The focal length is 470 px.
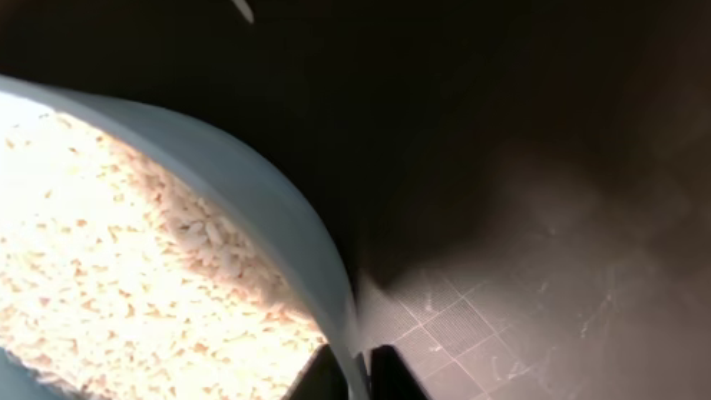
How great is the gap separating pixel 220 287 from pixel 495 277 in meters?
0.062

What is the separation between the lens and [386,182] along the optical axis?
101 mm

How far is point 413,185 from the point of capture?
100 millimetres

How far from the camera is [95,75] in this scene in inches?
4.01

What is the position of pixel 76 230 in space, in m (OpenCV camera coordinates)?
(-0.063, 0.007, 0.104)

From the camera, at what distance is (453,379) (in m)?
0.115

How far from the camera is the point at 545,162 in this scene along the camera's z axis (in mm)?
95

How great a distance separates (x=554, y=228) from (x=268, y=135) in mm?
64

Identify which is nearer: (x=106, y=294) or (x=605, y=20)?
(x=605, y=20)

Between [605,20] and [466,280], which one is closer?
[605,20]

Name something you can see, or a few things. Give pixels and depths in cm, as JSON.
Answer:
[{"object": "single rice grain", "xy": [241, 6], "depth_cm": 9.3}]

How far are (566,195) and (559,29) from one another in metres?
0.033

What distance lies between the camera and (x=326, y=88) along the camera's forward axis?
0.314 ft

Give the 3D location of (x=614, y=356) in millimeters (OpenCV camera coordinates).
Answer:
(60, 36, 107)

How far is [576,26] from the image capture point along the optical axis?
0.282ft

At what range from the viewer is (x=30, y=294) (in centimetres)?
11.1

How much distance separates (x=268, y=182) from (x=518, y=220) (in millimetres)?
53
